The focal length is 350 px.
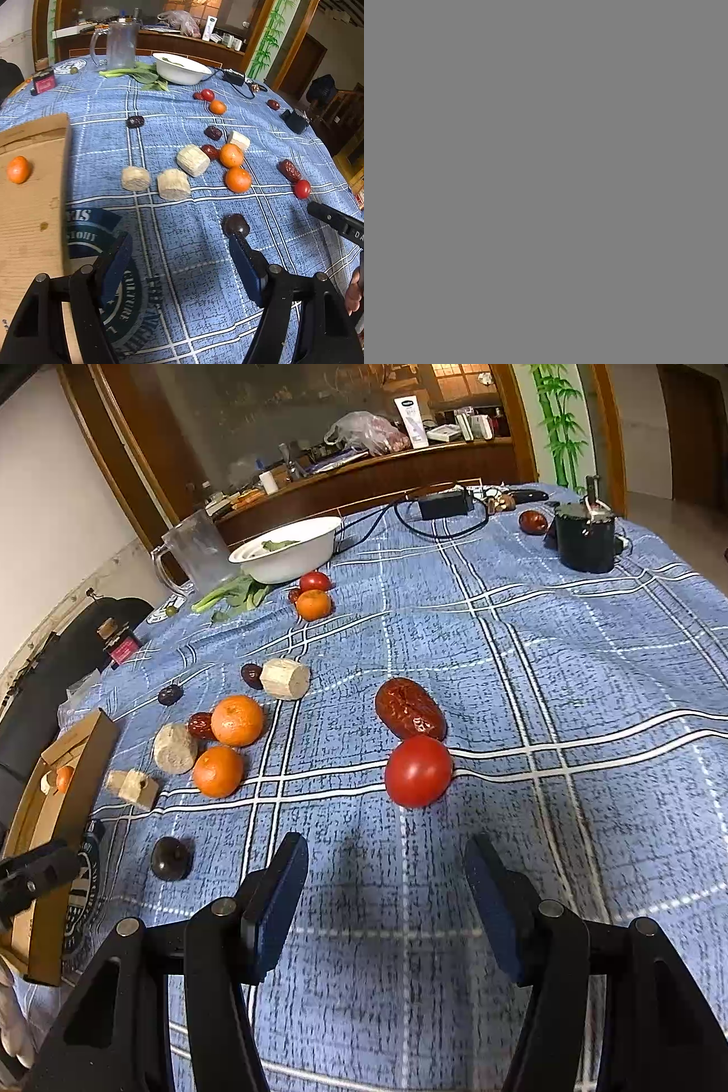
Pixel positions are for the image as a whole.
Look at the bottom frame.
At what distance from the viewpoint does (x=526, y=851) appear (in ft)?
0.405

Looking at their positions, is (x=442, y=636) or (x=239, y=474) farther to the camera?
(x=239, y=474)

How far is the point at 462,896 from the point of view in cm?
12.1

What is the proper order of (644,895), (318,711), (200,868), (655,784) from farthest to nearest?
(318,711)
(200,868)
(655,784)
(644,895)

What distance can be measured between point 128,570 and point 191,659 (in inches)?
60.05

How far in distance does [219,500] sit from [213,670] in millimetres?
1104

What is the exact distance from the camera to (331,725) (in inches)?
8.37

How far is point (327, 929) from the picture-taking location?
0.428 ft

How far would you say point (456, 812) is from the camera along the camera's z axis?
0.146 metres

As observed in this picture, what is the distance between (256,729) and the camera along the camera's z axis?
0.220 meters

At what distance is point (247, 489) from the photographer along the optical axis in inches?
39.87

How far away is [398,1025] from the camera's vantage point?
93 mm

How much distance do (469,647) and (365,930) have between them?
0.177 m

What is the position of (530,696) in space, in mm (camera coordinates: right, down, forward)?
(92, -18, 174)

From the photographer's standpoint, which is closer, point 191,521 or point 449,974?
point 449,974

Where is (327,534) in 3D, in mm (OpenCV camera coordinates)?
(-47, -232, 366)

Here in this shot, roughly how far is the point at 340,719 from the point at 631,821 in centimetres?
17.1

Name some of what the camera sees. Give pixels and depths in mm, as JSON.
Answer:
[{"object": "large red date", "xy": [410, 709], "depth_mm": 169}]
